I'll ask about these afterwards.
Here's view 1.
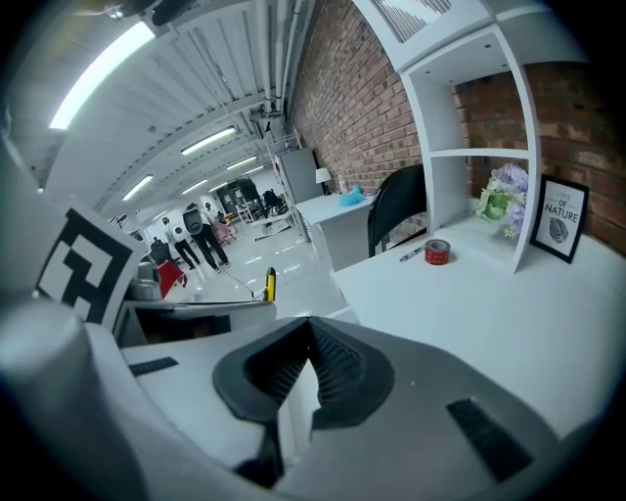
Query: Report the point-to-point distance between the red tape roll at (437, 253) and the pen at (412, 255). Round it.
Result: 8 cm
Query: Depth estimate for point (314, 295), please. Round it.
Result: 139 cm
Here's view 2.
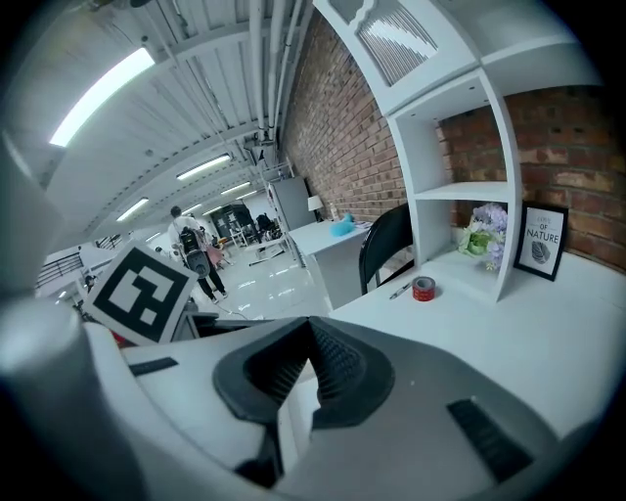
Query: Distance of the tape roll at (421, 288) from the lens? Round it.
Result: 33 cm
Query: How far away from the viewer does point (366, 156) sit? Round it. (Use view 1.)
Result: 101 cm
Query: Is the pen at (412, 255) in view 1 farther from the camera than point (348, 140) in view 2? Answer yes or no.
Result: No
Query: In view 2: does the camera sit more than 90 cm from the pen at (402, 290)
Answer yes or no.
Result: No
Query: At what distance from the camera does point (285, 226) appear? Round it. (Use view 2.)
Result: 242 cm
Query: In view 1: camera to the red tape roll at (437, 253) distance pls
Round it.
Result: 28 cm
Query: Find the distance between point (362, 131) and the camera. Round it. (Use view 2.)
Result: 79 cm
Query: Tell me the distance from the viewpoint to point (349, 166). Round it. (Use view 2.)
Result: 110 cm
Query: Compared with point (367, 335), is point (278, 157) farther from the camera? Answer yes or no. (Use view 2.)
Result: Yes
